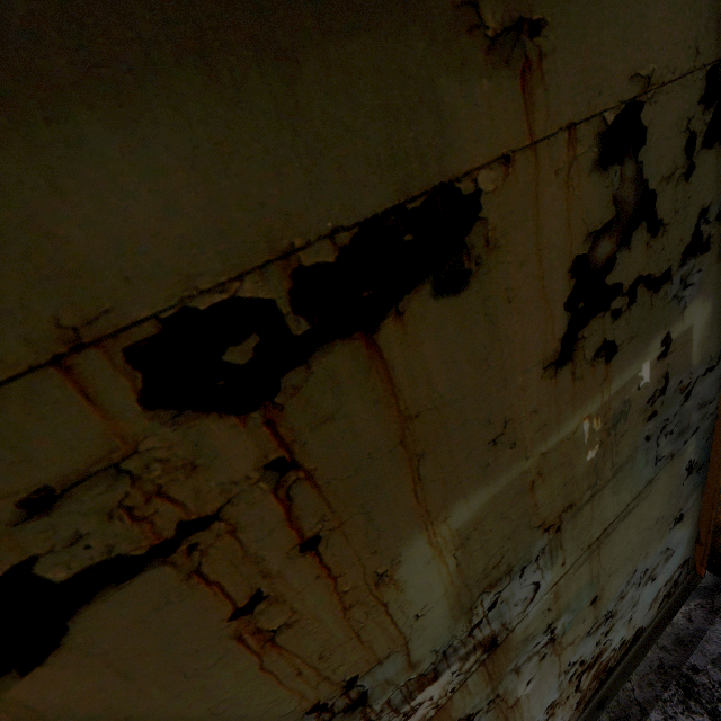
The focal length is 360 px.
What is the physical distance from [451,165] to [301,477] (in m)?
0.70

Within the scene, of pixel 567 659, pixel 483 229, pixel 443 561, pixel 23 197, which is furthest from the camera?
pixel 567 659

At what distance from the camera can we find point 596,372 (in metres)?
1.22

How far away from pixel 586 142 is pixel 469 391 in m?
0.69

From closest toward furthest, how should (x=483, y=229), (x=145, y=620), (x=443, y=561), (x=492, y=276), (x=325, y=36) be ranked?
(x=325, y=36) < (x=145, y=620) < (x=483, y=229) < (x=492, y=276) < (x=443, y=561)

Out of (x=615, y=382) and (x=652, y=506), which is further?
(x=652, y=506)

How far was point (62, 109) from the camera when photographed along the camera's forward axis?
44 cm

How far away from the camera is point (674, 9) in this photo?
0.93m

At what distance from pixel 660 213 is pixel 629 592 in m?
2.05

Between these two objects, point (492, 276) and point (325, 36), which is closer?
point (325, 36)

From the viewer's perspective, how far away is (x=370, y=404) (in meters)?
0.78

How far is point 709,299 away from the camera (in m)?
1.51

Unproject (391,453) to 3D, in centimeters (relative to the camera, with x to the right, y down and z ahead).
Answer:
(7, 22, 85)

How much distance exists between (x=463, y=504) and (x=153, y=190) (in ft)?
3.39

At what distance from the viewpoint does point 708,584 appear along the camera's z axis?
2.56 m

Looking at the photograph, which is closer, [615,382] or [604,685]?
[615,382]

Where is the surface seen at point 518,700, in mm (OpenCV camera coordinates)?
(724, 1553, 1648)

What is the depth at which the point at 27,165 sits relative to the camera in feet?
1.42

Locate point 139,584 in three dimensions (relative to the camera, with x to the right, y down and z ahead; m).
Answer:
(-0.39, 0.40, 0.64)

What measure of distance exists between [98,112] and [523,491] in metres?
1.36

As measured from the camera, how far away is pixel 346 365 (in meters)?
0.73

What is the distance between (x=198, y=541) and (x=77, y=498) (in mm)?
218

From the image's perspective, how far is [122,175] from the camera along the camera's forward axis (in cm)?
48
